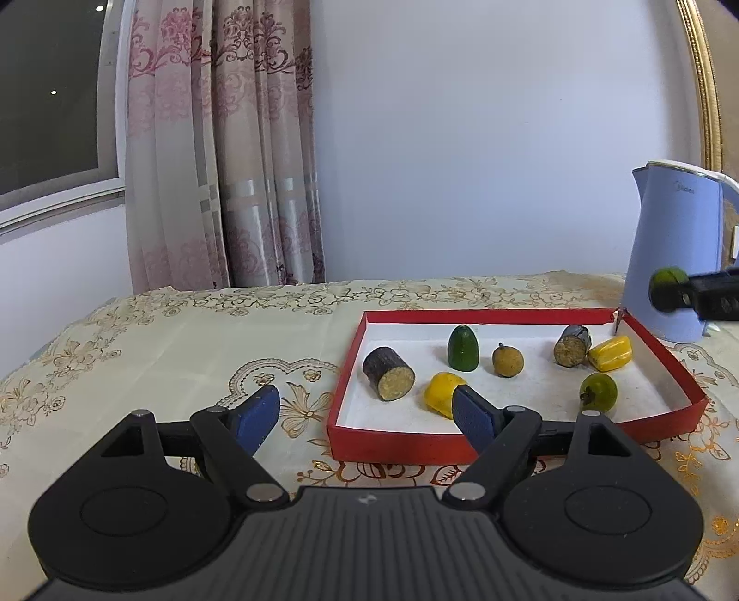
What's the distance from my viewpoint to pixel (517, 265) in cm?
104.5 cm
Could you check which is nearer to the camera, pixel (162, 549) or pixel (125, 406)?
pixel (162, 549)
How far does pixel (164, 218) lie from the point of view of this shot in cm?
68.3 cm
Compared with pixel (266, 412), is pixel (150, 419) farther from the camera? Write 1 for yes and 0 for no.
0
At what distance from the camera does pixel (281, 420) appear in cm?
26.6 cm
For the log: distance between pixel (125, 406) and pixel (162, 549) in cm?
31.6 cm
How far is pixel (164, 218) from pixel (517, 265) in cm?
102.6 cm
